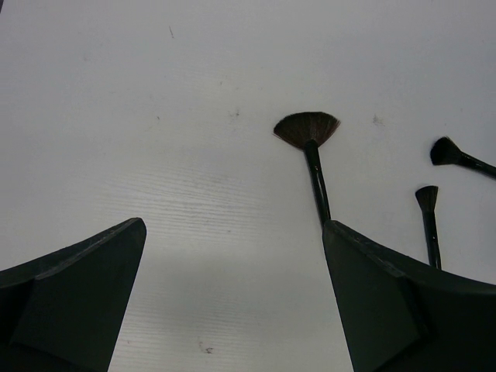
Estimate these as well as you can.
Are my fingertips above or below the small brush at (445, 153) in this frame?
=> below
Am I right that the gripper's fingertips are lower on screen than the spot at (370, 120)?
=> yes
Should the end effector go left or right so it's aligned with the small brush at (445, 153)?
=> right
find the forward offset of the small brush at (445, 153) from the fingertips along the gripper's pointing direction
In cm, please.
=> 21.6
